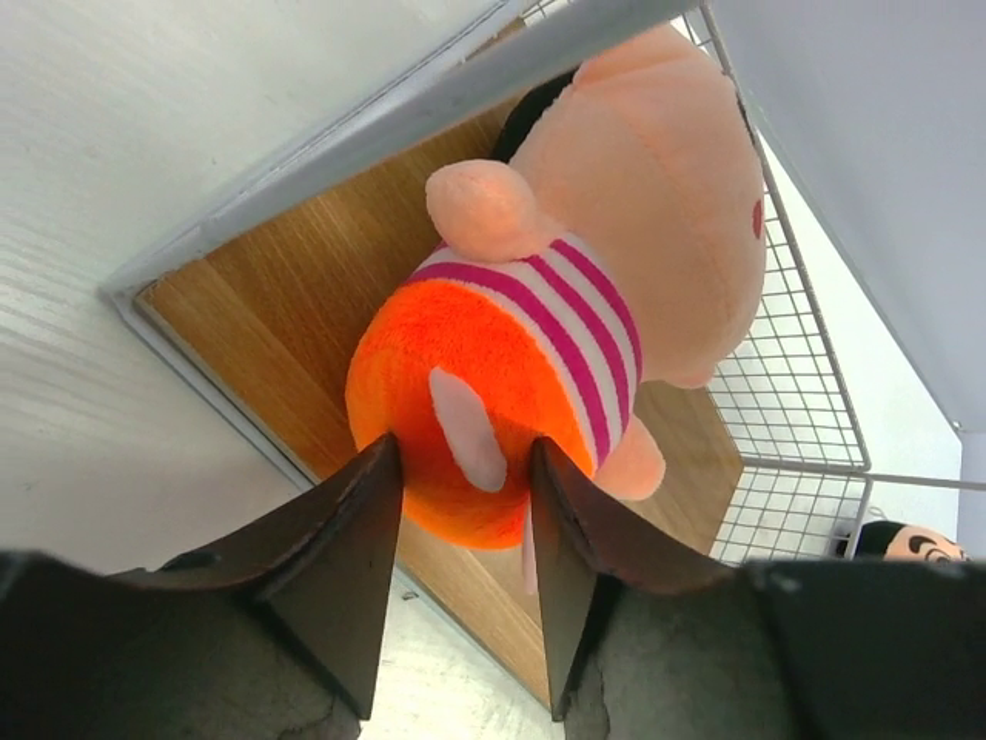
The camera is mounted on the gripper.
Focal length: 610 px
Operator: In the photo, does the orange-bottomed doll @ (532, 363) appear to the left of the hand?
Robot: No
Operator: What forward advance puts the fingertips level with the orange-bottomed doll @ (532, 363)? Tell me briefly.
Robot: I'd say 0.4 in.
